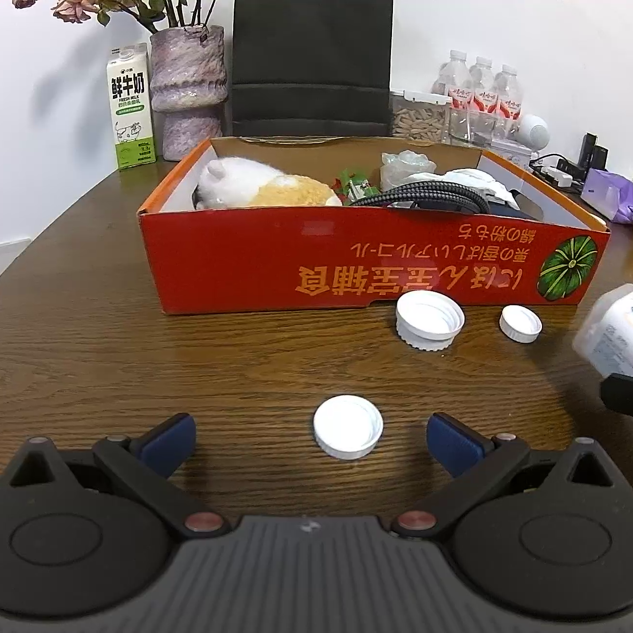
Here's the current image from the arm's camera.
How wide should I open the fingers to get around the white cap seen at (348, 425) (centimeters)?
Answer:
3.1cm
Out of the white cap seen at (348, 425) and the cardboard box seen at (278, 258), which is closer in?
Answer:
The white cap
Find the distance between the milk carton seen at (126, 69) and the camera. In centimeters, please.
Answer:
44.5cm
